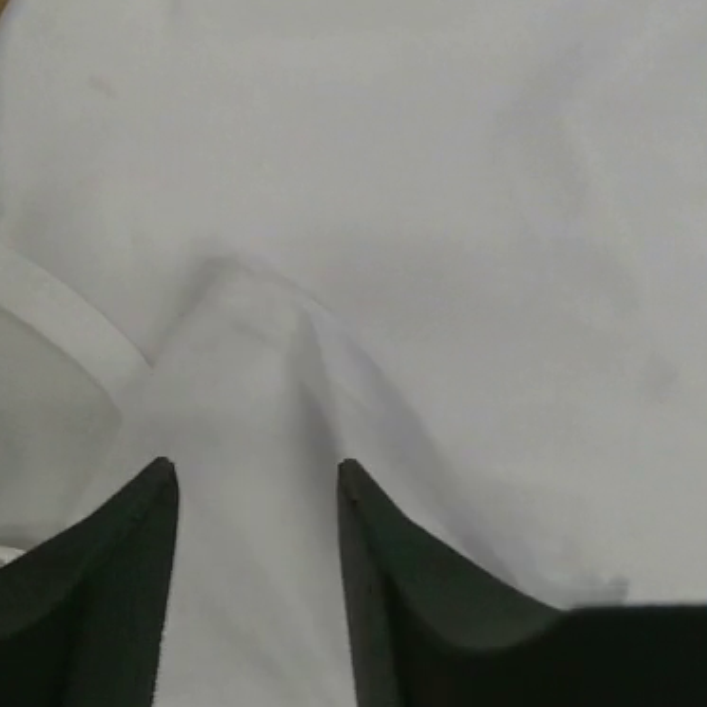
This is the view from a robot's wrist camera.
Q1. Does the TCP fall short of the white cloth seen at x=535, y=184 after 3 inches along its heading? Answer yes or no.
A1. Yes.

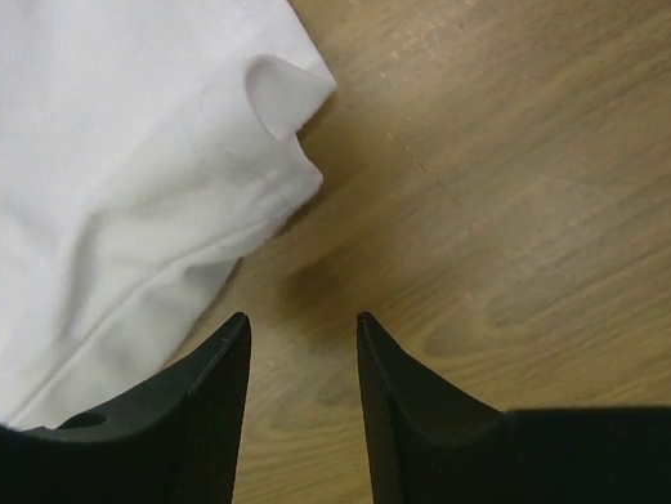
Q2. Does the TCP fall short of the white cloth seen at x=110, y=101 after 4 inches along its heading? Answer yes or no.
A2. No.

